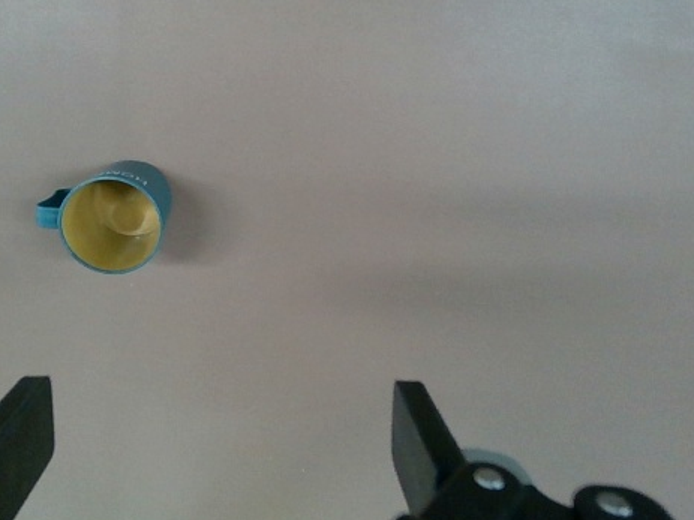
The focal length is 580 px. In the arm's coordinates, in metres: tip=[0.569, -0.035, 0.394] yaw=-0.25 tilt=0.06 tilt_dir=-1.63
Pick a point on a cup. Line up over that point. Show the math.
Cup: pixel (110, 218)
Spot straight below the gripper: (245, 171)
Offset right in the image ≈ -0.131 m
Offset up in the image ≈ -0.043 m
Image right, in the arm's axes = (cos(yaw), sin(yaw)) = (cos(-0.25), sin(-0.25)) = (0.969, -0.247)
Image up, in the arm's axes = (-sin(yaw), cos(yaw)) = (0.247, 0.969)
Move = offset right × image right + offset up × image up = -0.131 × (0.969, -0.247) + (-0.043) × (0.247, 0.969) = (-0.138, -0.009) m
Target = tip + move = (0.569, -0.035) + (-0.138, -0.009) = (0.431, -0.044) m
Length of the move = √((-0.138)² + (-0.009)²) = 0.138 m
Lined up before the move (within 0.02 m)? 0.138 ≥ 0.02, so no
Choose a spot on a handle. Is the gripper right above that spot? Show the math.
Handle: pixel (47, 210)
Spot straight below the gripper: (245, 171)
Offset right in the image ≈ -0.162 m
Offset up in the image ≈ -0.016 m
Image right, in the arm's axes = (cos(yaw), sin(yaw)) = (cos(-0.25), sin(-0.25)) = (0.969, -0.247)
Image up, in the arm's axes = (-sin(yaw), cos(yaw)) = (0.247, 0.969)
Move = offset right × image right + offset up × image up = -0.162 × (0.969, -0.247) + (-0.016) × (0.247, 0.969) = (-0.161, 0.025) m
Target = tip + move = (0.569, -0.035) + (-0.161, 0.025) = (0.408, -0.010) m
Length of the move = √((-0.161)² + 0.025²) = 0.163 m
Lined up (within 0.02 m)? 0.163 ≥ 0.02, so no
